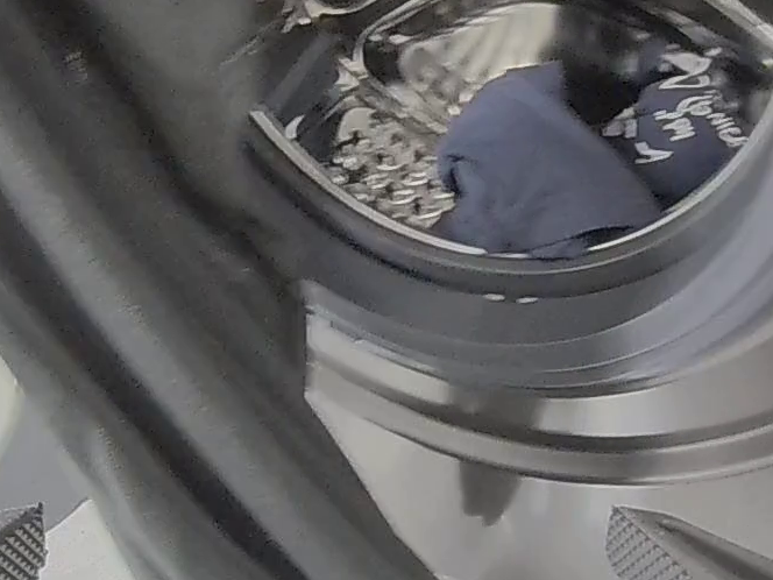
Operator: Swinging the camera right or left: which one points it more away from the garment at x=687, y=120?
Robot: left
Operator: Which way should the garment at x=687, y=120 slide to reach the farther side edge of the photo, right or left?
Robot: left
